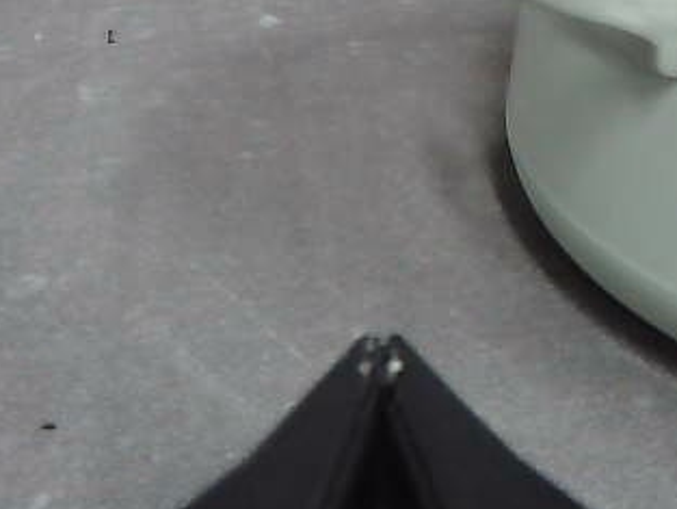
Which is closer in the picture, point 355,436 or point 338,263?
point 355,436

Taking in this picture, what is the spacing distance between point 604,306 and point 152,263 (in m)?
0.149

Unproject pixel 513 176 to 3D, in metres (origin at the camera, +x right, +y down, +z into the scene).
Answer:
(0.067, -0.030, 0.372)

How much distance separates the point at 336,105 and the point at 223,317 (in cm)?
13.8

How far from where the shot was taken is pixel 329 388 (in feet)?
0.378

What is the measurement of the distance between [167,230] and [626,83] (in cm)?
17.0

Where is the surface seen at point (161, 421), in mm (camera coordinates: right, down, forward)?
(-49, 46, 278)

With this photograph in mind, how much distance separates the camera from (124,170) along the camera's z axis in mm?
376

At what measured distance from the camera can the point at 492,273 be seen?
0.327 m

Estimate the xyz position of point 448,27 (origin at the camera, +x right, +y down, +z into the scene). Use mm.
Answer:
(55, -112, 477)

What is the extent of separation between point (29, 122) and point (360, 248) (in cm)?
15.6

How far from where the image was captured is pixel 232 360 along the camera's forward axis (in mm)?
296

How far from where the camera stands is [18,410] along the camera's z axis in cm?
28.1

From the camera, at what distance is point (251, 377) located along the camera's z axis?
29.0cm

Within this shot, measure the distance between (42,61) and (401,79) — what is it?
16.3cm

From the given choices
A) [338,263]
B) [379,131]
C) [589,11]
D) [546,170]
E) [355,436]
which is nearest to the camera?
[355,436]

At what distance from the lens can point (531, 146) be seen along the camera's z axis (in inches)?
12.04

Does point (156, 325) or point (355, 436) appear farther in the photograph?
point (156, 325)

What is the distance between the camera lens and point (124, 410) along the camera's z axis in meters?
0.281

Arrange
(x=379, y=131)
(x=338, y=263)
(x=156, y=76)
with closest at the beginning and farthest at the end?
(x=338, y=263), (x=379, y=131), (x=156, y=76)

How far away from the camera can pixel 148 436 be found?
274 millimetres

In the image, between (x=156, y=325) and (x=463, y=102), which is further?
(x=463, y=102)

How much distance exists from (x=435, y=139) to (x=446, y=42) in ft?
0.293
